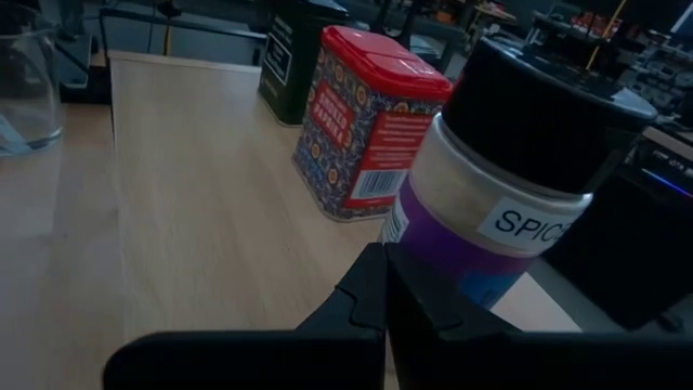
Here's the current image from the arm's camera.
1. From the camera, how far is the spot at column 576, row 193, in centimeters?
About 9.1 cm
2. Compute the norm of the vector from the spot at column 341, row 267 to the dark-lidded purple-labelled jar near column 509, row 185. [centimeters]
About 9.4 cm
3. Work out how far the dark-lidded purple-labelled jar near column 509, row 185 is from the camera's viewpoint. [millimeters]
About 93 mm
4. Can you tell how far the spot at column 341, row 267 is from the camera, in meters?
About 0.167 m
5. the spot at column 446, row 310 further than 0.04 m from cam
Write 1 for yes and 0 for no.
1
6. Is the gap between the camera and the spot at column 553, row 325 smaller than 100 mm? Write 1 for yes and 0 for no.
0
